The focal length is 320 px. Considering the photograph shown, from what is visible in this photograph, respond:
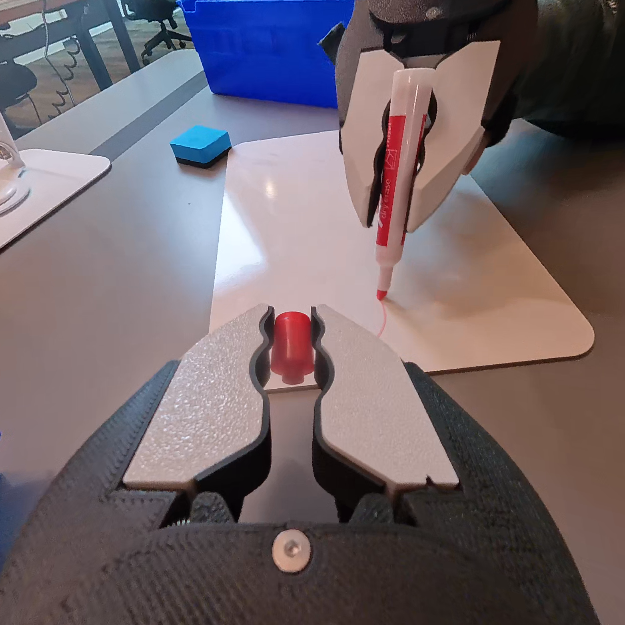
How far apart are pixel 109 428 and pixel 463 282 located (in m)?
0.224

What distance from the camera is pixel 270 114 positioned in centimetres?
44.1

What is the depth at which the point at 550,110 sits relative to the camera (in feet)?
0.902

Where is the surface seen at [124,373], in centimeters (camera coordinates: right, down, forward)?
(-11.9, 3.9, 19.2)

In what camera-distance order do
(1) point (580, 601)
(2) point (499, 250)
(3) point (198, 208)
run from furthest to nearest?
(3) point (198, 208) > (2) point (499, 250) > (1) point (580, 601)

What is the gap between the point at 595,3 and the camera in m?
0.232

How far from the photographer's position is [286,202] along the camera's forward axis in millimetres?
305

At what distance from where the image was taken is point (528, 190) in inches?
11.70

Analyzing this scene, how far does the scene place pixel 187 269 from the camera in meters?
0.252

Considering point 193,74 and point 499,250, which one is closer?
point 499,250

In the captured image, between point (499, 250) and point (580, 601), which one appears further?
point (499, 250)

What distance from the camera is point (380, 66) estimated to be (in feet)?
0.602

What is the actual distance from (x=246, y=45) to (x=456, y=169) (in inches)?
15.86

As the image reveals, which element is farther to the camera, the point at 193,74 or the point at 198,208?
the point at 193,74

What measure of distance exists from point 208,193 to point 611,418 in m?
0.343

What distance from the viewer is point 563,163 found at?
1.054 feet

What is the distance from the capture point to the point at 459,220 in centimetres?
27.4

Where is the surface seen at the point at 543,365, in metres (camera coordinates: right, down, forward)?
(0.128, 0.031, 0.188)

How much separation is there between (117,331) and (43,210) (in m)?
0.201

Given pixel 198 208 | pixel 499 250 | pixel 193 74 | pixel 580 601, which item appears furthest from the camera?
pixel 193 74

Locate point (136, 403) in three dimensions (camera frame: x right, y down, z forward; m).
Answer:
(-0.045, 0.023, 0.077)

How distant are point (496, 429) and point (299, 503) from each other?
105mm

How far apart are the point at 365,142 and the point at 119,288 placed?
20.1 centimetres
